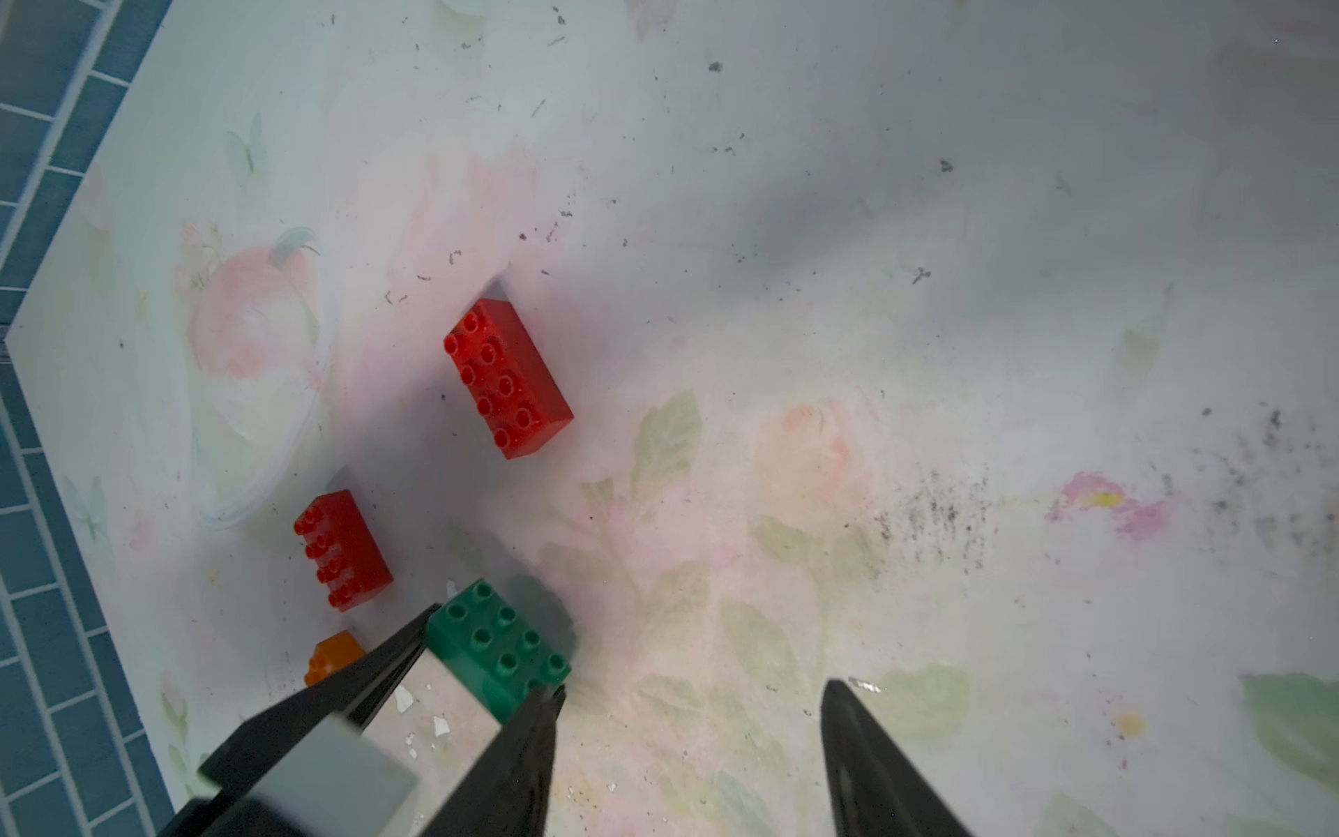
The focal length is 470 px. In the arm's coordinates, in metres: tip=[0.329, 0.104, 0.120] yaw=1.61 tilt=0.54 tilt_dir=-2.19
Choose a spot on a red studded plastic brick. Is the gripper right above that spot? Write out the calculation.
Red studded plastic brick: at (508, 388)
Going straight down, the gripper lands at: (795, 530)
Offset right in the image ≈ -0.129 m
Offset up in the image ≈ 0.051 m
Image right, in the arm's axes = (cos(yaw), sin(yaw)) = (cos(1.61), sin(1.61)) = (-0.039, 0.999)
Image up, in the arm's axes = (-sin(yaw), cos(yaw)) = (-0.999, -0.039)
Move = offset right · image right + offset up · image up = -0.129 · (-0.039, 0.999) + 0.051 · (-0.999, -0.039) = (-0.046, -0.131) m
Target = tip + move = (0.329, 0.104) + (-0.046, -0.131) = (0.283, -0.027) m
Distance to move = √((-0.046)² + (-0.131)²) = 0.139 m
Lined up (within 0.02 m)? 0.139 ≥ 0.02, so no
